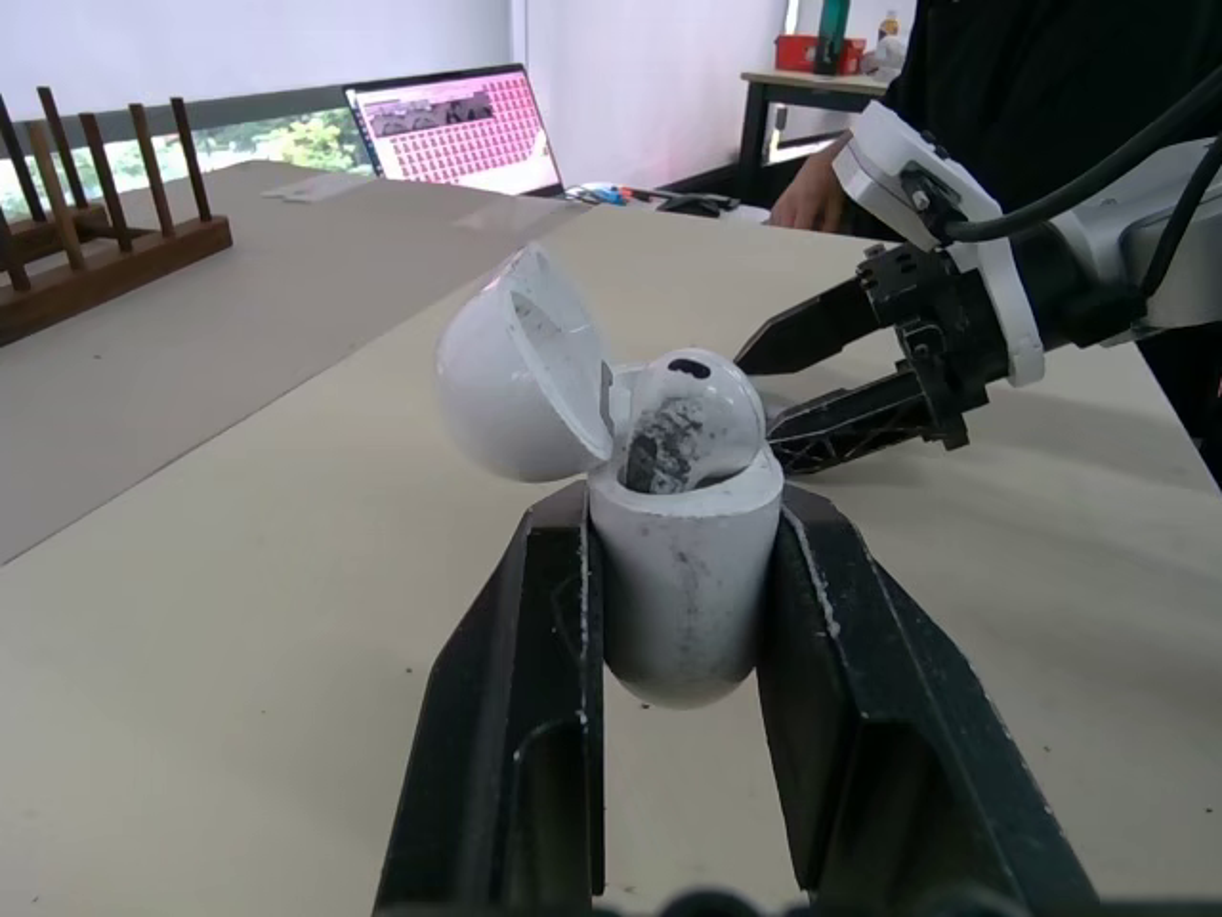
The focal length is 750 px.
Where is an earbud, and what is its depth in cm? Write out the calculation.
Location: (697, 411)
Edge pixels: (631, 417), (764, 431)
Size in pixels = √((764 - 631)² + (431 - 417)²) = 134 px
Actual size ≈ 1.4 cm
Distance = focal length · actual size / size in pixels = 750 · 1.4 / 134 = 7.8 cm
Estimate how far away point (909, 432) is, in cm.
27.0
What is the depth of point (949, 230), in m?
0.230
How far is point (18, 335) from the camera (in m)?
0.355
